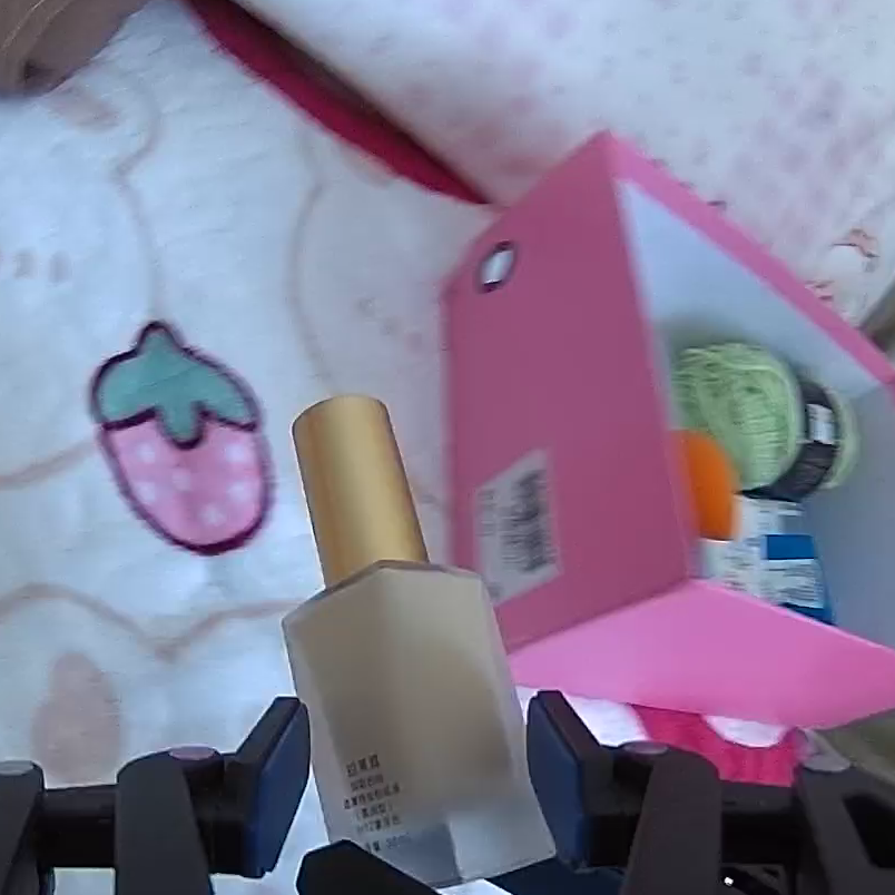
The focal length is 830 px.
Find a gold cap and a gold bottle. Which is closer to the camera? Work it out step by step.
Gold cap: at (357, 490), depth ≈ 16.8 cm
Gold bottle: at (401, 670), depth ≈ 14.6 cm
Depths: 14.6 < 16.8
Closer to the camera: gold bottle
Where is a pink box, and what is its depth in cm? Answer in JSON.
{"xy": [568, 308], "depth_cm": 29.8}
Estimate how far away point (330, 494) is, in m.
0.171
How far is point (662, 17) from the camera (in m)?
0.359
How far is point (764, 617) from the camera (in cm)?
24.8
